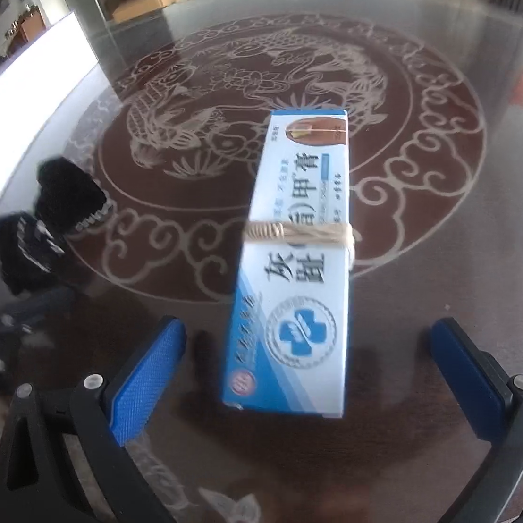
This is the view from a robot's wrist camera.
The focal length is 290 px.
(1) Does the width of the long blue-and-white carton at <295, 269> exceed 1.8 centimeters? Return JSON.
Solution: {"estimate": true}
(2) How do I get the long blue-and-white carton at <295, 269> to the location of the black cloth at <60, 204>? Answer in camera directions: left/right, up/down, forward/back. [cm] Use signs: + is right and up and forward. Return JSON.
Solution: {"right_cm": -15, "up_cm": 3, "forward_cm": 3}
